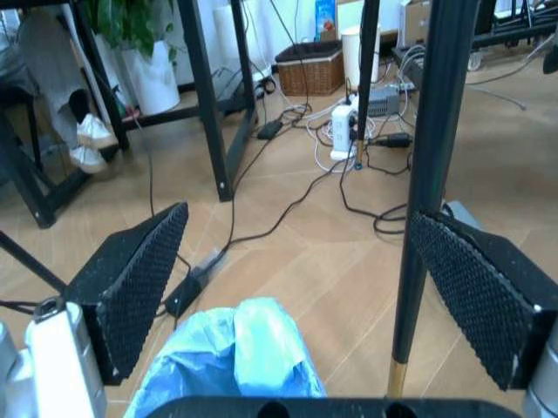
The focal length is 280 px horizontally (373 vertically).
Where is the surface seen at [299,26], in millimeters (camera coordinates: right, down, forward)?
(193, -1206, 2439)

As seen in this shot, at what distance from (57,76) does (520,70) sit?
2.399 meters

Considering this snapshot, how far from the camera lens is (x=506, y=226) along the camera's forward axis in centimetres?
76.8

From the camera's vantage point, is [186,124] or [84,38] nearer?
[84,38]

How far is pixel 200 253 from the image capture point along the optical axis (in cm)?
93.4

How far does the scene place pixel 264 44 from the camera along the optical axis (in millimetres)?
2291

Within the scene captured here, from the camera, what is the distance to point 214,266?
2.861 feet

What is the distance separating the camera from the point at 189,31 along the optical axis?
0.891 metres

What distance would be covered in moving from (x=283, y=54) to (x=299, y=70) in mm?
236

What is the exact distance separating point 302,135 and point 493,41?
123.2cm

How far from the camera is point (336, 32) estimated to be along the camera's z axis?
7.178 feet

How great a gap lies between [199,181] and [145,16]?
131.9 cm

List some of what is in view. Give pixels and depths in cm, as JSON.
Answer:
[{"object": "puffy light-blue bag", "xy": [232, 357], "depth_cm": 38.6}]

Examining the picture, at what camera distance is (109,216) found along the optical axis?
1.238 metres

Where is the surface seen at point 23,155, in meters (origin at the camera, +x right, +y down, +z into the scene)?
(-1.065, -0.176, 1.166)

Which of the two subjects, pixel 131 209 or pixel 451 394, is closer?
pixel 451 394

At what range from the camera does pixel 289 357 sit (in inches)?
13.28

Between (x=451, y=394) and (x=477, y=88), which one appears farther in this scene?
(x=477, y=88)
